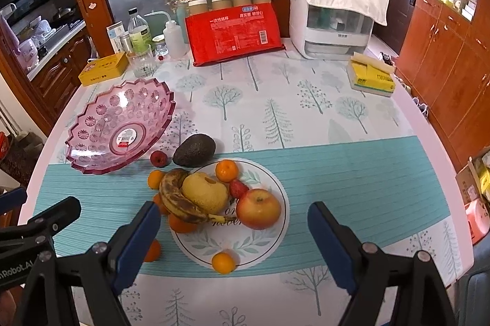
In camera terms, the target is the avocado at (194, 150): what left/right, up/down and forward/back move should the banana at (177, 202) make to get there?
1.0 centimetres right, 7.1 centimetres up and 8.6 centimetres forward.
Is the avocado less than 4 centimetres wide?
No.
